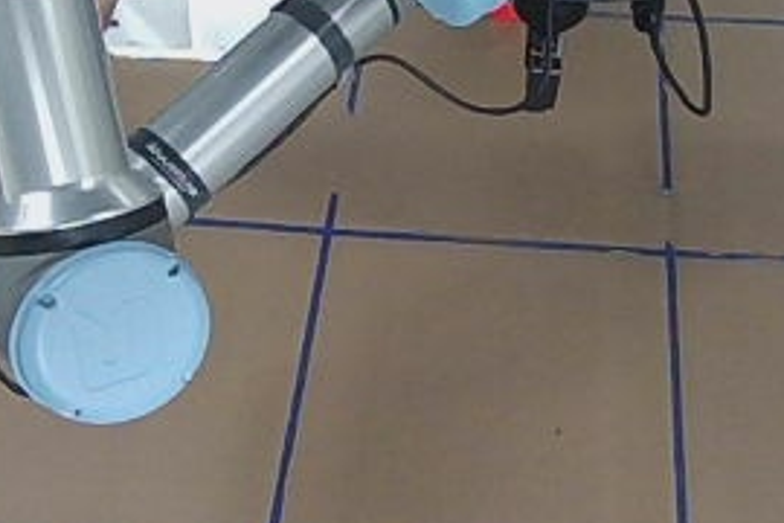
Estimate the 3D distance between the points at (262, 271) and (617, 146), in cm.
46.4
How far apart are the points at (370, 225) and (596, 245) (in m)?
0.268
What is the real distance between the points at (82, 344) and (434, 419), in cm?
53.8
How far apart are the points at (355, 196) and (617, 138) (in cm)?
33.7
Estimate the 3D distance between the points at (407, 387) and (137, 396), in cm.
50.3
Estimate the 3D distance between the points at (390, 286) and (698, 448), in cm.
38.4
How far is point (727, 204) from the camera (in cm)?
128.0
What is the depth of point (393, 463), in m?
1.086
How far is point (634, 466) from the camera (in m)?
1.086
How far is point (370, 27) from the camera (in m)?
0.877
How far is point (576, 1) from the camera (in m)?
0.929
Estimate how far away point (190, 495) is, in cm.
106.7
